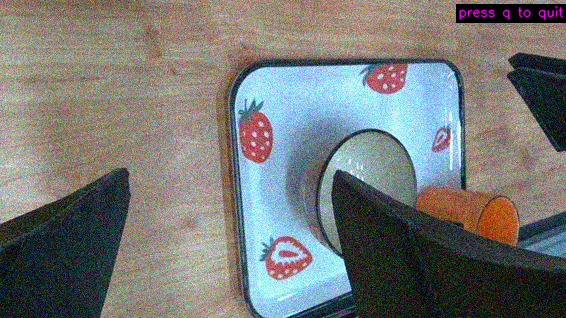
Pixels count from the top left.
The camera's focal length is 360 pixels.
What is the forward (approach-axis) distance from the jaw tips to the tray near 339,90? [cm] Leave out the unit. 22
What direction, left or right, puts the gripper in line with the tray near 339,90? right
